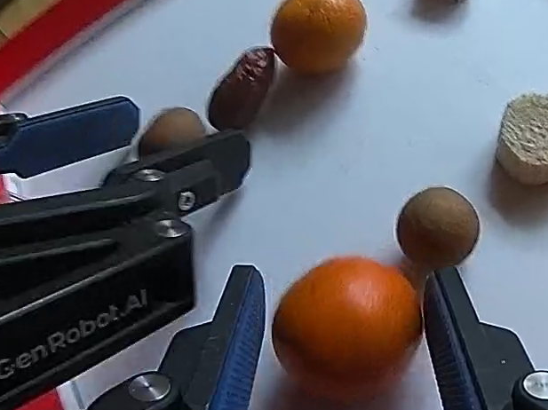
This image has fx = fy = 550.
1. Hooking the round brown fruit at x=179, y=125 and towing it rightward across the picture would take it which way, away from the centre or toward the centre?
toward the centre
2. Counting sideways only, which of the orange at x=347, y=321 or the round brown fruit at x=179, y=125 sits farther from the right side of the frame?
the round brown fruit
